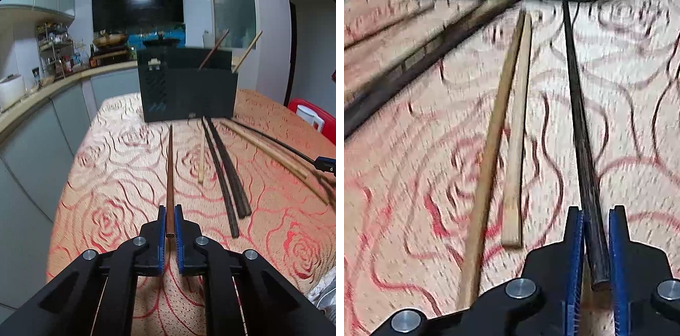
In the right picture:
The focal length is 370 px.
For this image, determine the depth of the black chopstick at column 579, row 102. Answer in centimetres. A rough figure will do. Tell me briefly.
About 20 centimeters.

Say how far the surface at column 521, row 25 is from the black chopstick at column 579, row 102. Answer in centimetres. A rough figure will do. Tell me briefly.
About 11 centimeters, straight-line.

camera to the surface at column 546, row 300 distance pls
Answer in centimetres. A rough figure will do. Tell me briefly.
Around 8 centimeters.

Quick one: the surface at column 658, row 306 or the surface at column 457, row 60, which is farther out from the camera? Tell me briefly.
Probably the surface at column 457, row 60.

Next: the surface at column 537, row 94 or the surface at column 521, row 25, which is closer to the camera? Tell me briefly.
That would be the surface at column 537, row 94.

What's the spatial distance between the surface at column 537, row 94 and the surface at column 658, row 306 (centimetres)? A rough figure will do. Tell me briefly.
That's roughly 16 centimeters.

